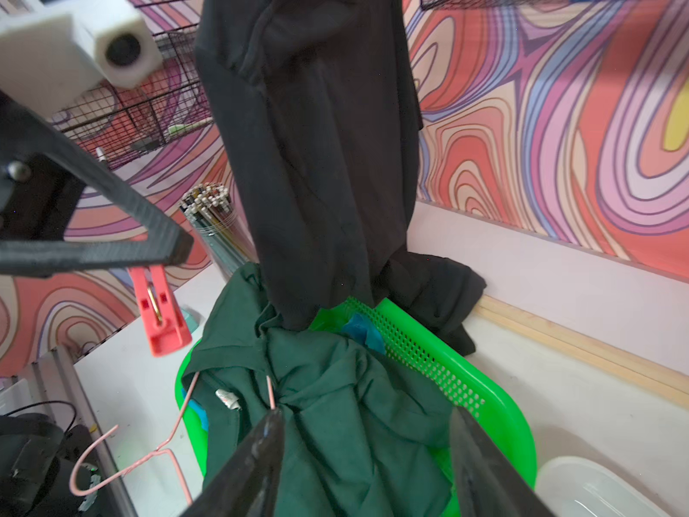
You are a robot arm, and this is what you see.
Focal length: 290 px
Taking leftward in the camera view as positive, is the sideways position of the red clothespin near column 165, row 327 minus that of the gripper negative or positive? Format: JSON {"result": "positive"}
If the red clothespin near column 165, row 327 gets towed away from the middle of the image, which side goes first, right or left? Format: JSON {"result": "left"}
